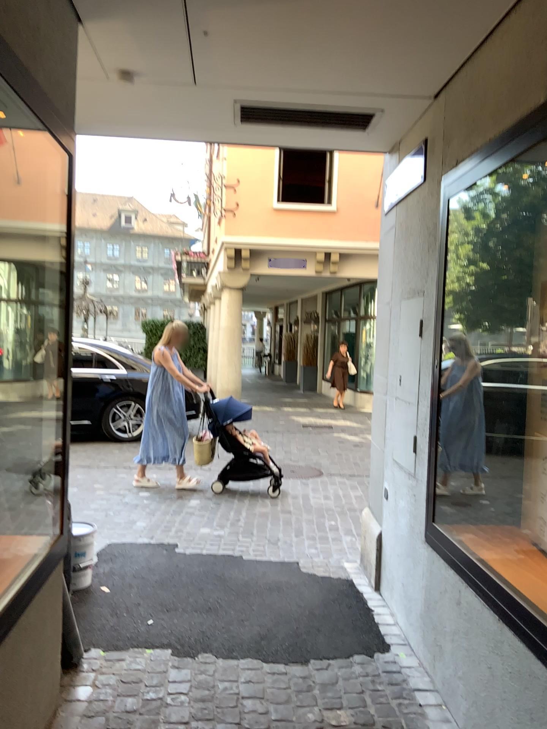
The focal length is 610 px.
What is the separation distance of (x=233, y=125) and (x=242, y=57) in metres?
0.90

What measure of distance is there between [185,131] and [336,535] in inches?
122

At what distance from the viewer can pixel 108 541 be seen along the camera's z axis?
171 inches

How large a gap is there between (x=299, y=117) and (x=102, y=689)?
2.85m

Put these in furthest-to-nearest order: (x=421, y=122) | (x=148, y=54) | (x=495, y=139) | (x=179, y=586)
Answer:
(x=179, y=586)
(x=421, y=122)
(x=148, y=54)
(x=495, y=139)

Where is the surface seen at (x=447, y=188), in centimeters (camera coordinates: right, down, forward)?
(74, -75, 261)

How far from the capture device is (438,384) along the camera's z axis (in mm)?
2729

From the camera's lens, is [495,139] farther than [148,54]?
No

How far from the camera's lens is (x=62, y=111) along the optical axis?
217 cm

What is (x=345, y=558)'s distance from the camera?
4.19m

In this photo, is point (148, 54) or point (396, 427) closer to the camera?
point (148, 54)

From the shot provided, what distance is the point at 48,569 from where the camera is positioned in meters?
2.18

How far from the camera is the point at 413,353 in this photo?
10.2 ft

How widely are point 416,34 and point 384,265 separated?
1.47 meters

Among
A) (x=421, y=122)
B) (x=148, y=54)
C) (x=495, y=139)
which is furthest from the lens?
(x=421, y=122)

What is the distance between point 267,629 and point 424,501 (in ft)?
3.35

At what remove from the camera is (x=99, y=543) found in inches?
169

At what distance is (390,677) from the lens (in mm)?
2650

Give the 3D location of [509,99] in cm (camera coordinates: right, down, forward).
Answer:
(80, -90, 207)

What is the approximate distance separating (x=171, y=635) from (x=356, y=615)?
3.19 feet

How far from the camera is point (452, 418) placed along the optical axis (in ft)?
9.05

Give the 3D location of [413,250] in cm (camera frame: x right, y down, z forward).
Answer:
(71, -58, 313)

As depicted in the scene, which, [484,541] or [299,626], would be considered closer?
[484,541]
